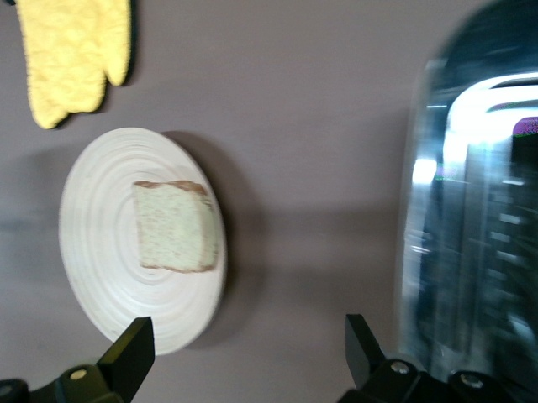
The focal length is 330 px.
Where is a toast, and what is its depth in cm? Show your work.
Location: (174, 227)
Edge pixels: (174, 180), (180, 272)
Span in pixels = sqrt((180 - 174)**2 + (272 - 180)**2) = 92 px
Real span ~ 11.0 cm
Distance = focal length * real span / span in pixels = 330 * 11.0 / 92 = 39.5 cm
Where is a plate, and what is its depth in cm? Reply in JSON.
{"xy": [97, 253], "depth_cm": 48.7}
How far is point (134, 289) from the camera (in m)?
0.469
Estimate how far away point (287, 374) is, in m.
0.388
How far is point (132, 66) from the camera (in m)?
0.459
